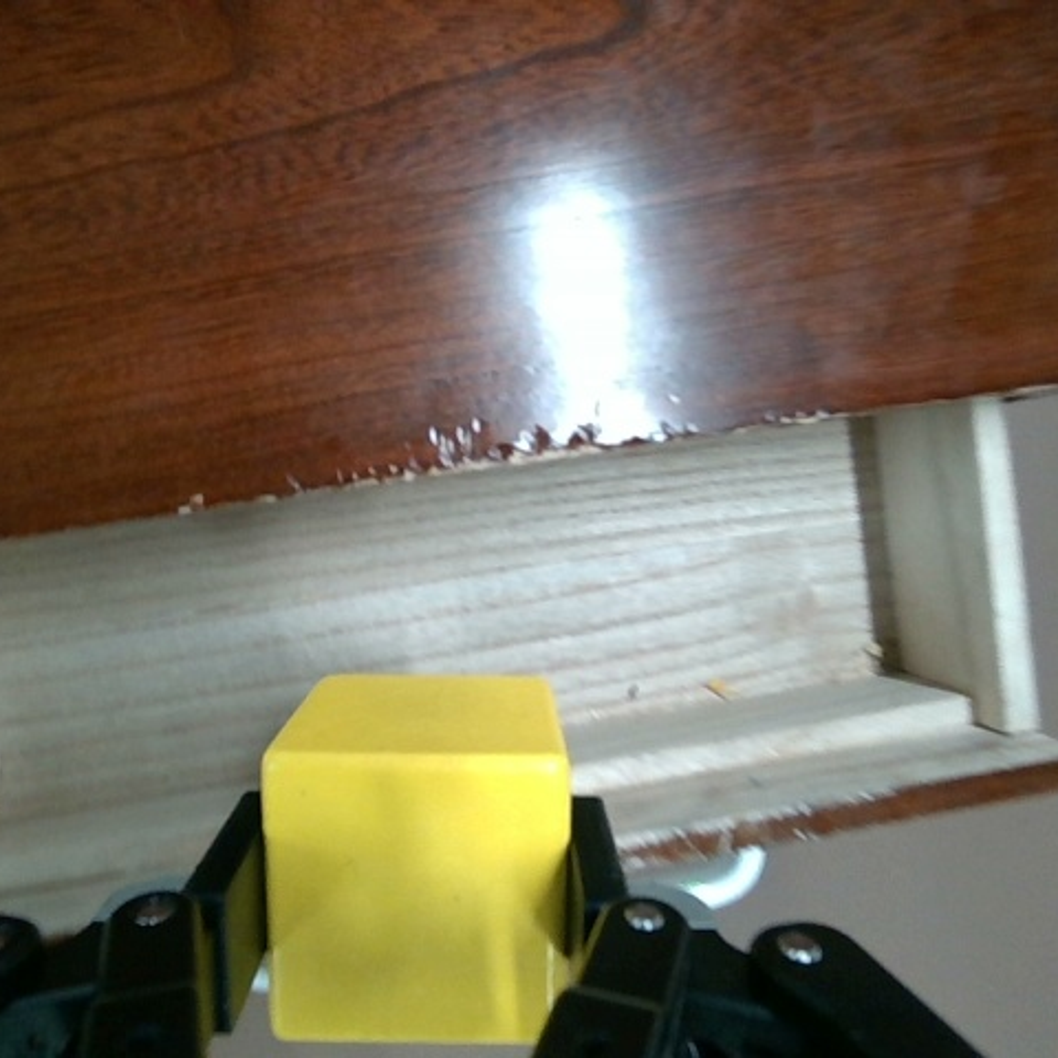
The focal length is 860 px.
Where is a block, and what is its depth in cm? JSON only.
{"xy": [411, 849], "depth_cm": 13.9}
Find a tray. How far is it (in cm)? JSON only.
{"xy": [435, 583], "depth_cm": 27.9}
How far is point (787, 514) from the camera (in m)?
0.29
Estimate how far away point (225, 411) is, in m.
0.18
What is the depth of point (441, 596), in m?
0.28
